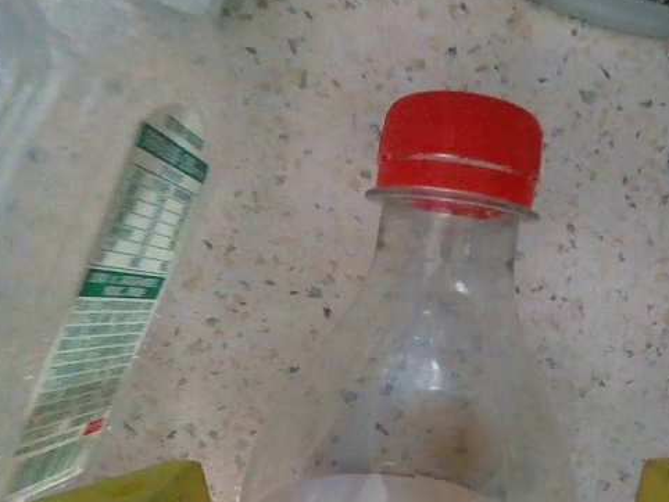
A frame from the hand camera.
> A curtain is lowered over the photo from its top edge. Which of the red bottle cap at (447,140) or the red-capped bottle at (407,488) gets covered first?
the red bottle cap
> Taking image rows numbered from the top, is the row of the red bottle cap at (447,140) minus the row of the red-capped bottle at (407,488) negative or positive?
negative
